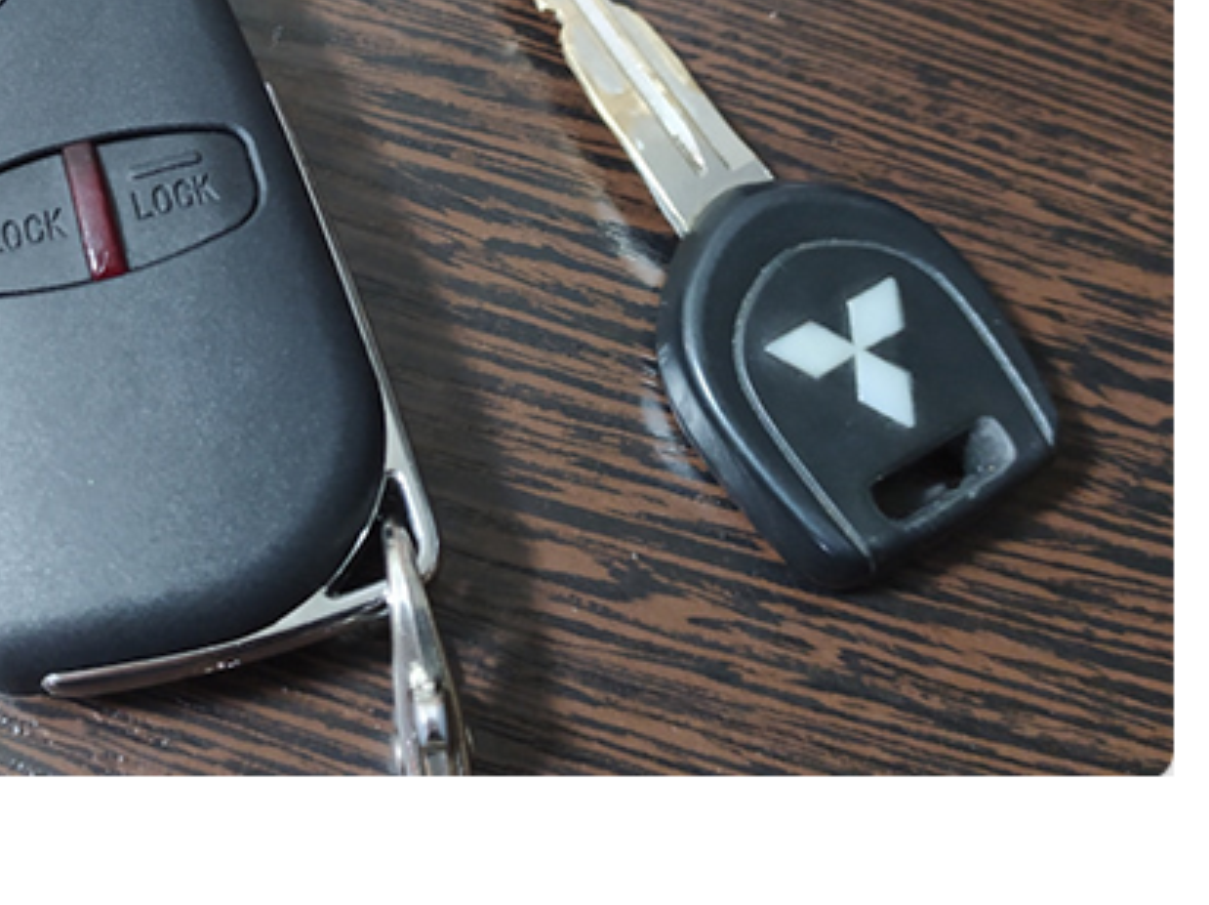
**the black plastic key head near (844, 376), width
Measure in cm. Round it.**
approximately 3 cm

**Camera distance of the black key fob near (115, 308) in cm? Round it.**
approximately 19 cm

**How far is the unlock button near (10, 232) from me, looking through this camera in cm? Round it.**
approximately 19 cm

